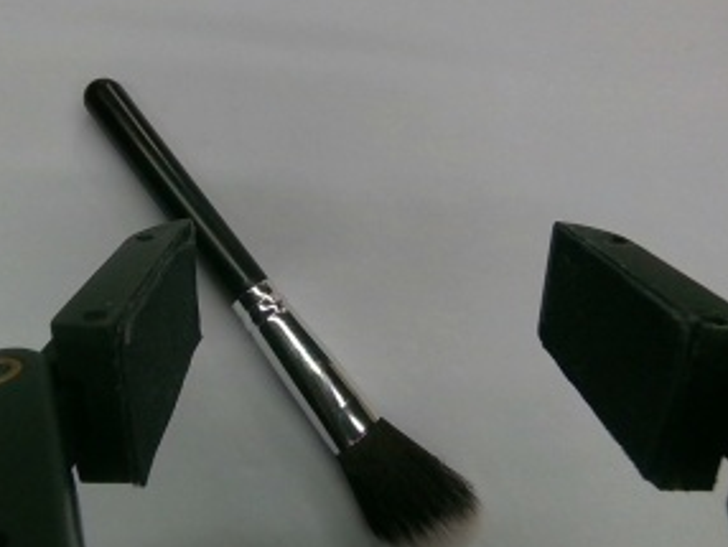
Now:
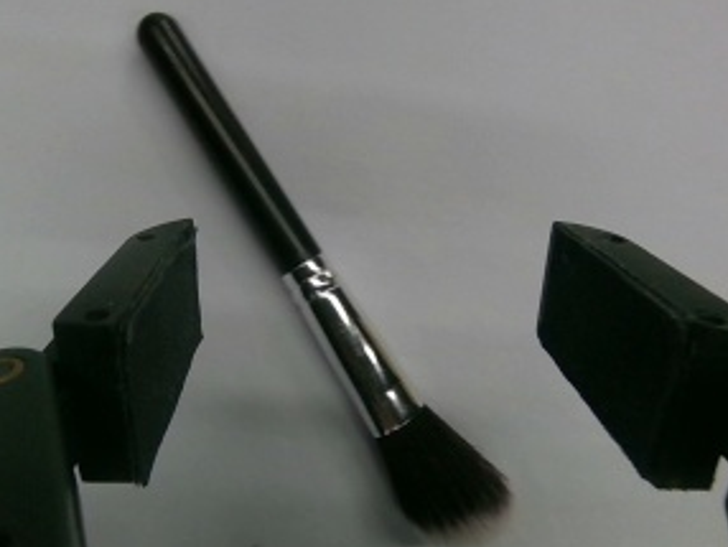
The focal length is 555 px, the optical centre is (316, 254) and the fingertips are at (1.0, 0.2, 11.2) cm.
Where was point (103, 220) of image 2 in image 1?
[56, 269]
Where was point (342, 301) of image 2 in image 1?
[291, 324]
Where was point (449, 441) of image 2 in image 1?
[407, 450]
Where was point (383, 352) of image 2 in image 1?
[335, 370]
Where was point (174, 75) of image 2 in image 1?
[121, 132]
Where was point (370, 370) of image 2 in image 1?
[324, 386]
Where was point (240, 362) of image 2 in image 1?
[197, 395]
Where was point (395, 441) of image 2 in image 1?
[355, 455]
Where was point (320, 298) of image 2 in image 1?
[268, 322]
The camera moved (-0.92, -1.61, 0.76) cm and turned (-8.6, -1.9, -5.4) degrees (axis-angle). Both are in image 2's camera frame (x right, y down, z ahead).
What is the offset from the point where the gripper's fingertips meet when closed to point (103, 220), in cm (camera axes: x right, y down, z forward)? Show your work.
Match in image 1: (56, 269)
Lens distortion: small
With the camera's turn undone = (56, 269) rotated by (8.6, 1.9, 5.4) degrees = (79, 162)
Disparity in y = 162 − 220 = -58 px
Pixels from centre = 162 − 254 = -92 px
Depth = (focal length × move down − pixels from centre × move ahead) ÷ disparity = (555 × (-1.61) − (-92) × 0.76) ÷ (-58) = (-893.55 − (-69.92)) ÷ (-58) = -823.63 ÷ (-58) = 14.2 cm
Right of the camera = (x − centre x) × depth ÷ focal length = (103 − 316) × 14.2 ÷ 555 = -5.4 cm
Down from the camera = (y − centre y) × depth ÷ focal length = (220 − 254) × 14.2 ÷ 555 = -0.9 cm
From the fingertips = (right, down, depth) − fingertips = (-5.4, -0.9, 14.2) − (1.0, 0.2, 11.2) = (-6.4, -1.1, 3.0) cm
Would the fingertips close on that exact spot? no
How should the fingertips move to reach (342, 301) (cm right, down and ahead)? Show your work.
Match in image 1: (291, 324)
Lens distortion: small
With the camera's turn undone = (291, 324) rotated by (8.6, 1.9, 5.4) degrees = (307, 239)
Disparity in y = 239 − 301 = -62 px
Pixels from centre = 239 − 254 = -15 px
Depth = (focal length × move down − pixels from centre × move ahead) ÷ disparity = (555 × (-1.61) − (-15) × 0.76) ÷ (-62) = (-893.55 − (-11.4)) ÷ (-62) = -882.15 ÷ (-62) = 14.2 cm
Right of the camera = (x − centre x) × depth ÷ focal length = (342 − 316) × 14.2 ÷ 555 = 0.7 cm
Down from the camera = (y − centre y) × depth ÷ focal length = (301 − 254) × 14.2 ÷ 555 = 1.2 cm
From the fingertips = (right, down, depth) − fingertips = (0.7, 1.2, 14.2) − (1.0, 0.2, 11.2) = (-0.3, 1.0, 3.0) cm
Would the fingertips close on that exact spot? no
